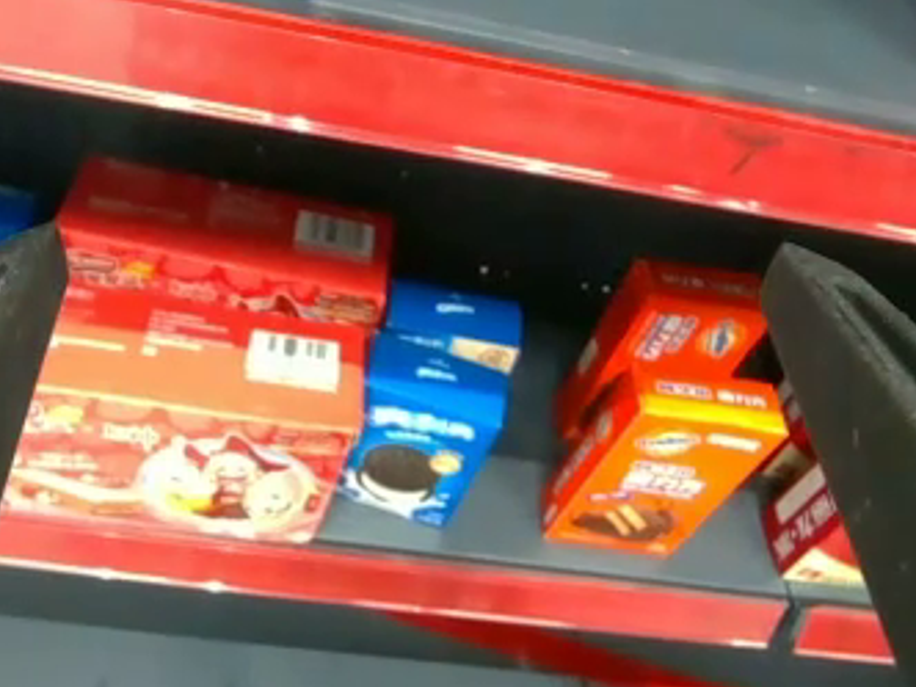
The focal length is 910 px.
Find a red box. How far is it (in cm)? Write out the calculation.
Position in the image: (197, 238)
Opposite edges: (59, 215), (386, 267)
Apparent size = √((386 - 59)² + (267 - 215)²) = 331 px
Physical size ≈ 23.3 cm
Depth = focal length · physical size / apparent size = 910 · 23.3 / 331 = 64.1 cm
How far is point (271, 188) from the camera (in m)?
0.756
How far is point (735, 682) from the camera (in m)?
1.068
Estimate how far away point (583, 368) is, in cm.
75.0
